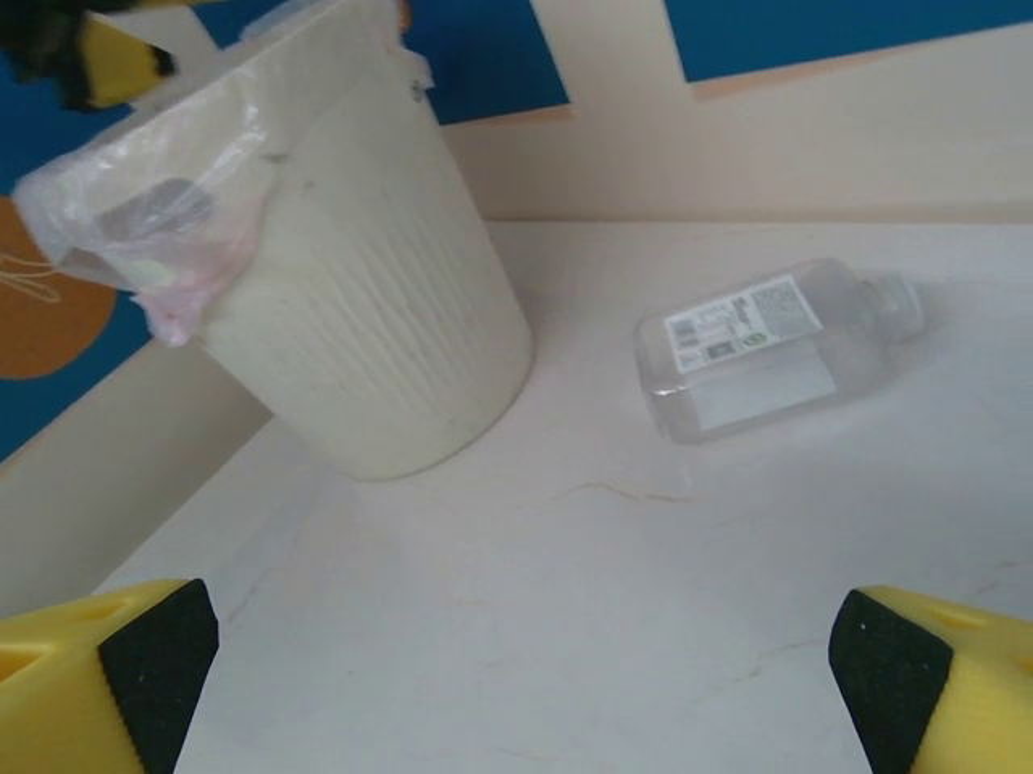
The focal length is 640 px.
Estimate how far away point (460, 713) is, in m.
0.344
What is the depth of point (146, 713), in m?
0.079
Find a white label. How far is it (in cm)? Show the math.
Pixel: (765, 315)
Edges: (672, 343), (807, 301)
Span in pixels = √((807 - 672)² + (343 - 301)²) = 141 px
Physical span ≈ 8.3 cm
Depth = focal length · physical span / span in pixels = 640 · 8.3 / 141 = 37.7 cm
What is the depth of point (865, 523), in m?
0.321
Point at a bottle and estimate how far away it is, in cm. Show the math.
Pixel: (798, 339)
Edges: (644, 392), (918, 300)
Span in pixels = √((918 - 644)² + (392 - 300)²) = 289 px
Physical span ≈ 16.2 cm
Depth = focal length · physical span / span in pixels = 640 · 16.2 / 289 = 35.9 cm
